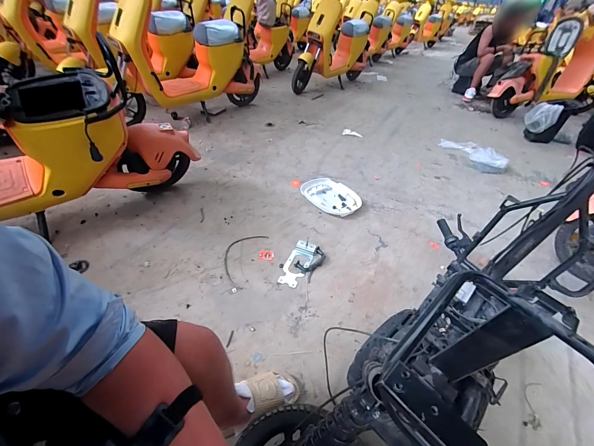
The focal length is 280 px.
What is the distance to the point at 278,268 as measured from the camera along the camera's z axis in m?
1.225

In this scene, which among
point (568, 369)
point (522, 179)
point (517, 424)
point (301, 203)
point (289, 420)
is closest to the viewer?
point (289, 420)

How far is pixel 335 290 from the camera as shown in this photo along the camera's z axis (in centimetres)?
116.3

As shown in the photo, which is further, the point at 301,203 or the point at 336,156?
the point at 336,156

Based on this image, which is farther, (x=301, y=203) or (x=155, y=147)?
(x=301, y=203)

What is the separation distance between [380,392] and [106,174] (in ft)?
4.567

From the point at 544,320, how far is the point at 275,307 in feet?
2.707

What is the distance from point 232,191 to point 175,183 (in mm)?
329

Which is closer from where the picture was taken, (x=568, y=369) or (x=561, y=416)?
(x=561, y=416)

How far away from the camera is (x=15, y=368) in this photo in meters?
0.235

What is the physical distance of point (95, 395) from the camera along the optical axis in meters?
0.317

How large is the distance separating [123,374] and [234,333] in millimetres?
705

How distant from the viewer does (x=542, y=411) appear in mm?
854

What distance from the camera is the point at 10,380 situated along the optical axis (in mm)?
241

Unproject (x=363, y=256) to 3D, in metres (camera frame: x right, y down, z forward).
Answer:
(0.318, 0.159, 1.335)

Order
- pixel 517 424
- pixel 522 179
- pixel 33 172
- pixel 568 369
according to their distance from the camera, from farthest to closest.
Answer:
pixel 522 179 → pixel 33 172 → pixel 568 369 → pixel 517 424

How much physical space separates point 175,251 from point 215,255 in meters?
0.176

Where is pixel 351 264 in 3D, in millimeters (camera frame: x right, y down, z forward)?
(250, 191, 1291)

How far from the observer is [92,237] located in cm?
125.7

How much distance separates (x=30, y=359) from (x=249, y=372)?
0.751m

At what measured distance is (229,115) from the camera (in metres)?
2.460

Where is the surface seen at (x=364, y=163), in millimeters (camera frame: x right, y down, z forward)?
(498, -437, 2075)

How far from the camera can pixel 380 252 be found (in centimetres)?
135.9
